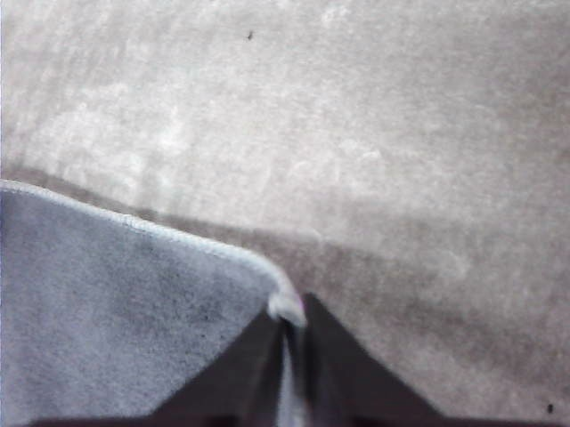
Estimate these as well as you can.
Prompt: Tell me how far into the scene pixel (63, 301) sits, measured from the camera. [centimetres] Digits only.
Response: 18.9

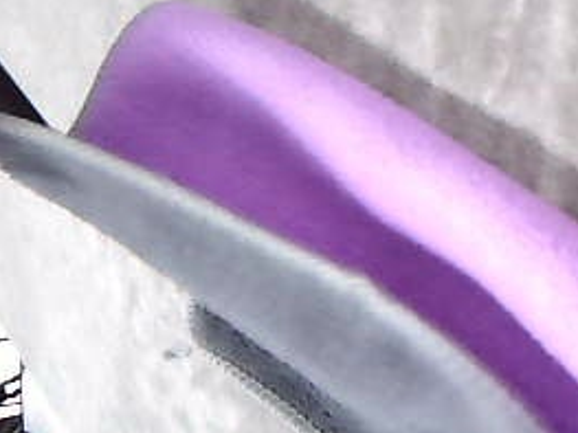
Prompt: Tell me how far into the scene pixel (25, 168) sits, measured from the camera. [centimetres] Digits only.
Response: 27.5

